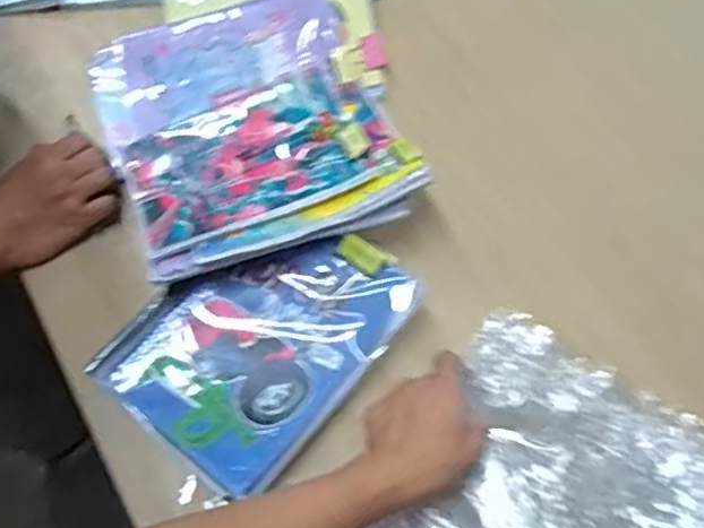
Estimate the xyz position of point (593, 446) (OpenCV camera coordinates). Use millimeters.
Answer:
(185, 141, 560)

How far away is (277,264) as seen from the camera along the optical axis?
0.603m

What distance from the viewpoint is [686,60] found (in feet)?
2.680

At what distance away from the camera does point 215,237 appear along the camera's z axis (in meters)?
0.584

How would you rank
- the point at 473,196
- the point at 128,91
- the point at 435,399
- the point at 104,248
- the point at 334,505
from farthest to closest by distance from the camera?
the point at 473,196, the point at 128,91, the point at 104,248, the point at 435,399, the point at 334,505

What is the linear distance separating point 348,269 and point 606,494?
0.860ft

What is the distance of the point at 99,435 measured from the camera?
1.999ft

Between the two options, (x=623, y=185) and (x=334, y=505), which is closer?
(x=334, y=505)

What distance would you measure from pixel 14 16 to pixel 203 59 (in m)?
0.255

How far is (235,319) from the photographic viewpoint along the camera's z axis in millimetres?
585

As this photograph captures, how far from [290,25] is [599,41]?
348 millimetres

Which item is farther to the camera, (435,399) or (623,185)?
(623,185)

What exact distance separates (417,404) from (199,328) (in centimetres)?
19.1

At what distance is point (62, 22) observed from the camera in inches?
31.38

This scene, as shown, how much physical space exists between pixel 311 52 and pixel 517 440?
1.341 ft

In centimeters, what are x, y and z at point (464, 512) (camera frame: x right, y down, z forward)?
(8.5, 19.0, 54.7)

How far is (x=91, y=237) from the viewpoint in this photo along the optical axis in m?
0.656

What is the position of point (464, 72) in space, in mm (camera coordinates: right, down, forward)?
(123, -211, 800)

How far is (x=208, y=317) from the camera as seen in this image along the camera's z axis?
1.925 feet

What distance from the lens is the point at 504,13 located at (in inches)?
31.69

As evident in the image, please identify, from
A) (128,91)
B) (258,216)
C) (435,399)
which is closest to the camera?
(435,399)

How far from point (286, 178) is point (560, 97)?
0.375 meters

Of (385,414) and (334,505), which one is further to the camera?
(385,414)
